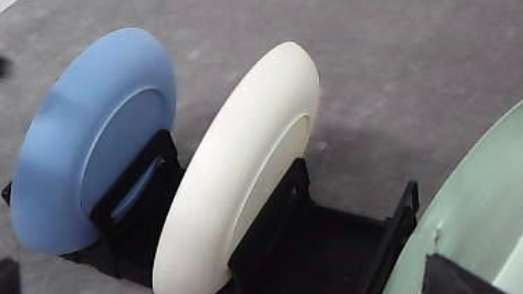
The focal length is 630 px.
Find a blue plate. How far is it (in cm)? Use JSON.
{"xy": [114, 97], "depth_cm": 45.8}
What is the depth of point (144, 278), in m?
0.51
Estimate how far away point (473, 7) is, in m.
0.68
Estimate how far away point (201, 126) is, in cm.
66.1
